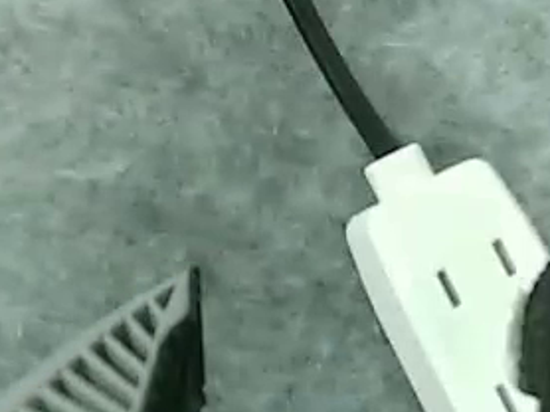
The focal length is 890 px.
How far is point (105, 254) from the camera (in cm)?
16.3
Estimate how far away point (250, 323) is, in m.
0.168
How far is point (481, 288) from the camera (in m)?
0.159
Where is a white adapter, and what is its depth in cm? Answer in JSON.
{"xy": [450, 258], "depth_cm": 15.9}
